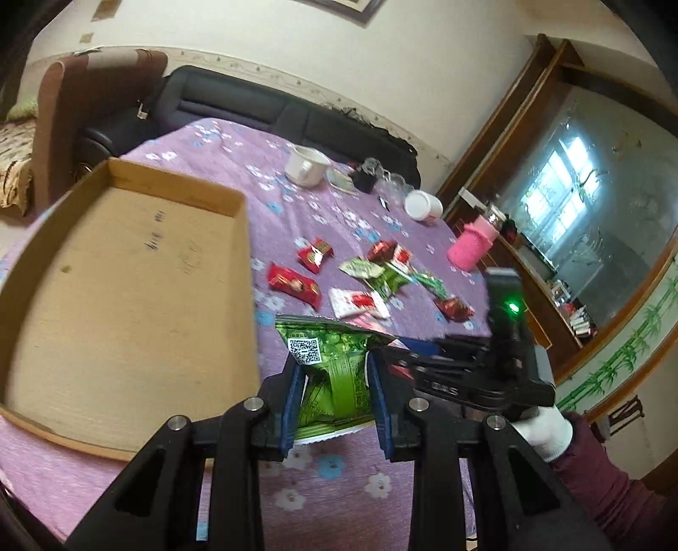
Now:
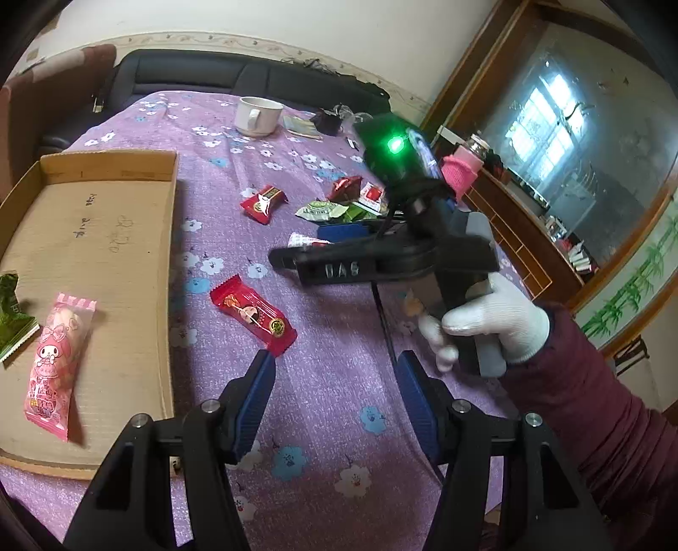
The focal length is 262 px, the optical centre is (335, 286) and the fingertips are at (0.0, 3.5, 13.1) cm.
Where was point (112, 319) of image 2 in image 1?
[187, 334]
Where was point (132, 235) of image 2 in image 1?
[202, 261]
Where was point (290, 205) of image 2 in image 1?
[334, 259]
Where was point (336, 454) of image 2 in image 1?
[367, 463]
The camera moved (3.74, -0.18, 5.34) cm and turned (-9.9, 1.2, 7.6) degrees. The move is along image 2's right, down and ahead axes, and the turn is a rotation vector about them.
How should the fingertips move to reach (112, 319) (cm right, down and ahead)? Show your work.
Same point in image 1: (187, 334)
Lens distortion: too large to triangulate
Depth ≈ 12.9 cm
Right of the camera ≈ -15.3 cm
Down from the camera ≈ 2.2 cm
Offset = (right, down, depth) − fingertips = (-15.3, 2.2, 12.9) − (0.0, 3.5, 13.1) = (-15.3, -1.3, -0.2) cm
Between the fingers? no
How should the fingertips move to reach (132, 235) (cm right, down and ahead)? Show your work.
Same point in image 1: (202, 261)
Lens distortion: too large to triangulate
Depth ≈ 17.7 cm
Right of the camera ≈ -18.0 cm
Down from the camera ≈ -4.5 cm
Offset = (right, down, depth) − fingertips = (-18.0, -4.5, 17.7) − (0.0, 3.5, 13.1) = (-18.0, -8.0, 4.6) cm
Between the fingers? no
